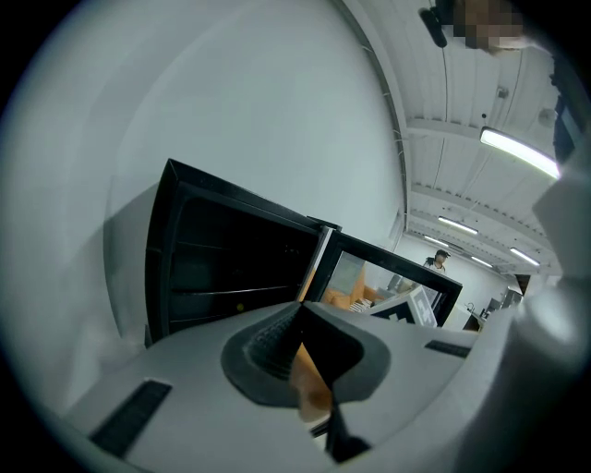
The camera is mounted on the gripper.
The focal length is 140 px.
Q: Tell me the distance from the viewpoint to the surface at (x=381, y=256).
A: 0.31 m.
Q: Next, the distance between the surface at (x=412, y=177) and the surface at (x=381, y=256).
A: 3.41 m.
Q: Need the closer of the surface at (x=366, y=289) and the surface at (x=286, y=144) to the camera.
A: The surface at (x=286, y=144).
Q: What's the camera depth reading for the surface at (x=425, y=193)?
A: 2.46 m.
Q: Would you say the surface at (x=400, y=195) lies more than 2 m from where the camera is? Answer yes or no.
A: Yes.
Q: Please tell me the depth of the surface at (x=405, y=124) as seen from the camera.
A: 1.24 m.
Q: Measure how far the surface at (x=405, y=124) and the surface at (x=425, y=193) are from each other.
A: 1.99 m.
